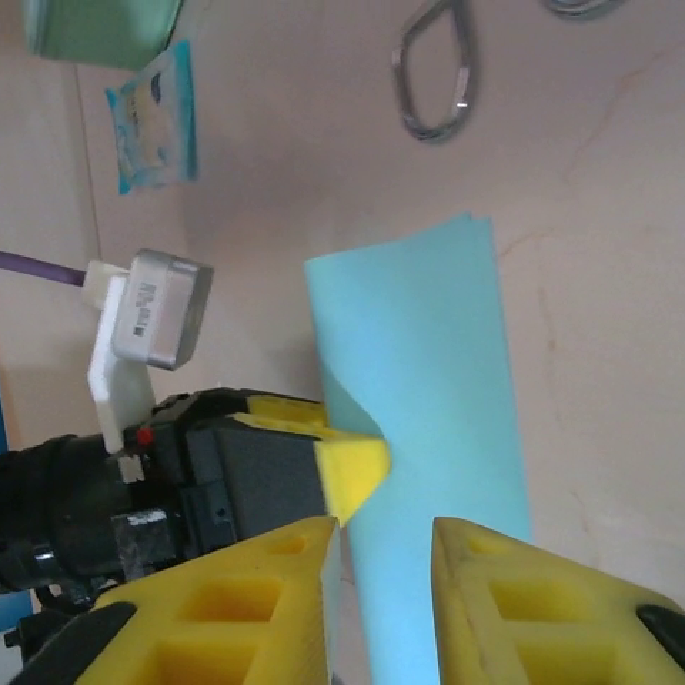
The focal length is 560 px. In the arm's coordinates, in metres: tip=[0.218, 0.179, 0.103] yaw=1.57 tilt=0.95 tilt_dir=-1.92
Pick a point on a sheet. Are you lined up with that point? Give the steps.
Sheet: pixel (424, 358)
Where the gripper would land if lowered straight down: (665, 430)
Gap right in the picture ≈ -0.097 m
Gap up in the picture ≈ 0.003 m
Picture right, in the arm's axes = (cos(yaw), sin(yaw)) = (cos(1.57), sin(1.57)) = (0.001, 1.000)
Picture up, in the arm's axes = (-sin(yaw), cos(yaw)) = (-1.000, 0.001)
Move = gap right · picture right + gap up · picture up = -0.097 · (0.001, 1.000) + 0.003 · (-1.000, 0.001) = (-0.003, -0.097) m
Goal = tip + move = (0.218, 0.179) + (-0.003, -0.097) = (0.215, 0.082) m
Distance to move = √((-0.003)² + (-0.097)²) = 0.097 m
Lined up (within 0.02 m)? 0.097 ≥ 0.02, so no
